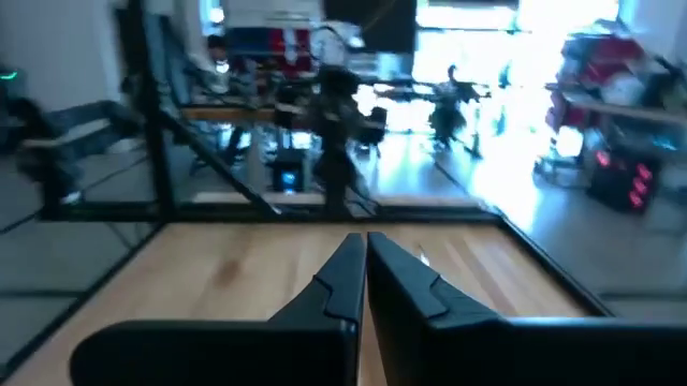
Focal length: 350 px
[request] So how far away from us is the surface at (648, 153) in this picture? In millimeters, please.
[reply] 2630 mm
[request] Please report the distance between the lens and the surface at (323, 255). In millimeters, please.
[reply] 601 mm
[request] How far does the surface at (365, 261) sit from the surface at (169, 137)? In millimeters, please.
[reply] 717 mm
[request] Tell me how far into the scene the surface at (365, 261) sits, measured from the camera. In millimeters, please.
[reply] 86 mm
[request] Figure out whether the surface at (169, 137) or the surface at (626, 223) is nearer the camera.
[reply] The surface at (169, 137)
